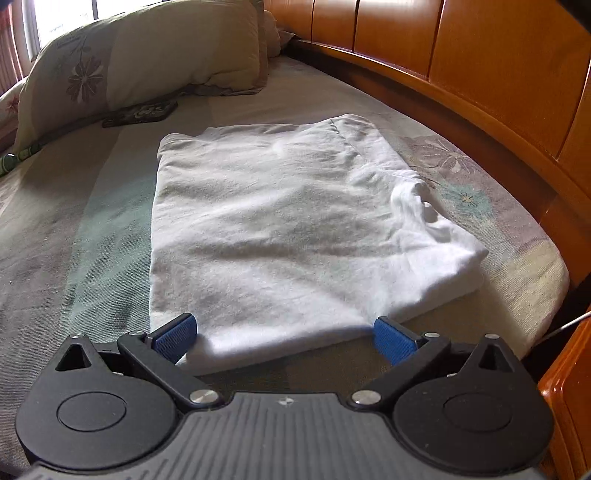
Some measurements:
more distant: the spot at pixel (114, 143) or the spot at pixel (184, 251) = spot at pixel (114, 143)
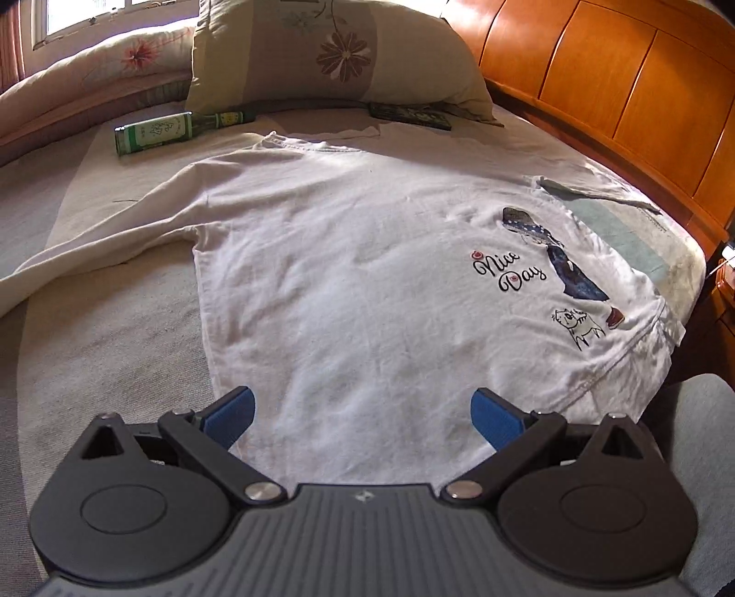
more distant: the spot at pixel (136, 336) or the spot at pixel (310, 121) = spot at pixel (310, 121)
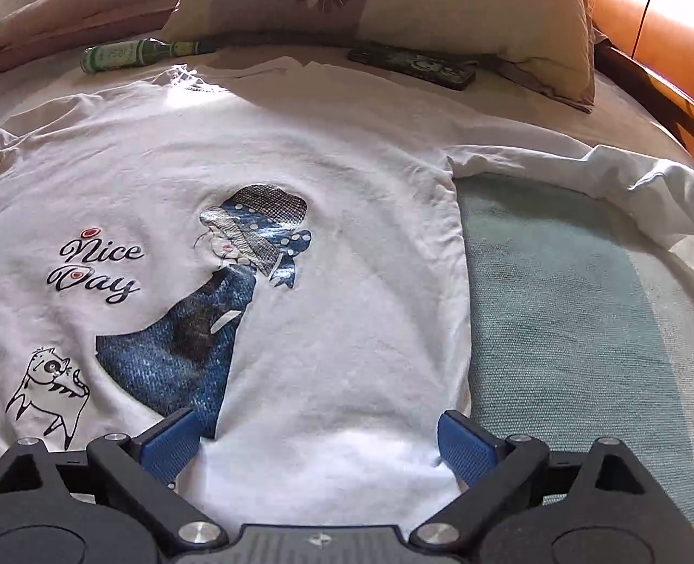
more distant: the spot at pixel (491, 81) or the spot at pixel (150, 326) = spot at pixel (491, 81)
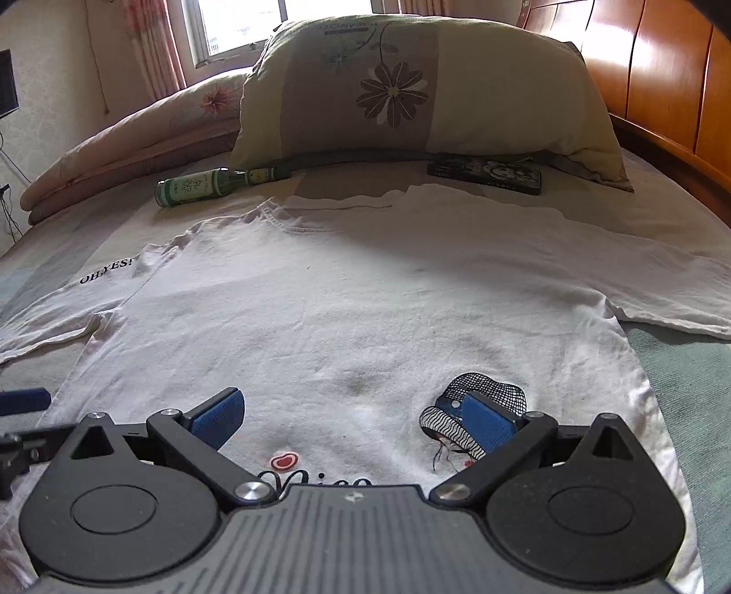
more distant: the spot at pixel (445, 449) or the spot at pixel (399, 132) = spot at pixel (399, 132)
